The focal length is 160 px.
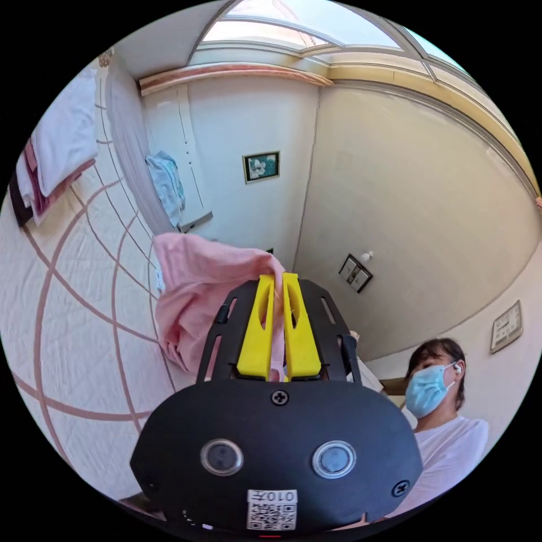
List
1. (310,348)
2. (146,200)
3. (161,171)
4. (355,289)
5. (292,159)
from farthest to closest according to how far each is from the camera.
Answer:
(355,289)
(292,159)
(161,171)
(146,200)
(310,348)

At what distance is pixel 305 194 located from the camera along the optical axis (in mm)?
3618

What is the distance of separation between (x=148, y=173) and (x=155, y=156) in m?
0.555

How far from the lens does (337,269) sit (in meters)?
3.801

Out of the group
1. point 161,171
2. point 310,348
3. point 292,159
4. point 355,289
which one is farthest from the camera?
point 355,289

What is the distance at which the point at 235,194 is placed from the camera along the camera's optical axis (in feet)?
8.989

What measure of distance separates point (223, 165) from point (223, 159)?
101mm

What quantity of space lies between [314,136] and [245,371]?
12.756 feet

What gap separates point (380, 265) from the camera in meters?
2.662

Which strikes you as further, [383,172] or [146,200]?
[383,172]

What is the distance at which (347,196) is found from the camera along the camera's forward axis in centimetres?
265.6

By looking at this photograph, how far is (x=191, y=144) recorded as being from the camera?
65.33 inches

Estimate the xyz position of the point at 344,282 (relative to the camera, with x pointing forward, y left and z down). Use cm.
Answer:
(379.4, -180.6, 14.5)

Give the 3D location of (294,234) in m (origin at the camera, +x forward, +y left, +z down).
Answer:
(4.565, -0.653, -1.244)

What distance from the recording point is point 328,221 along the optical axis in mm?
3387

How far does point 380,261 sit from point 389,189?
134.0 cm

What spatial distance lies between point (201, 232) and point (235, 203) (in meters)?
0.869

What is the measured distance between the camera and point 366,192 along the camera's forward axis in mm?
2294

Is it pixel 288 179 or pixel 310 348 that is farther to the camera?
pixel 288 179

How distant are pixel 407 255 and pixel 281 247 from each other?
10.877 feet

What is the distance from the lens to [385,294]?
277.8cm

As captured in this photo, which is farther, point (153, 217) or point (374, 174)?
point (374, 174)

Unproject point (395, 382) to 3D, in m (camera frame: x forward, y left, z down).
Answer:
(1.917, -2.173, 1.870)
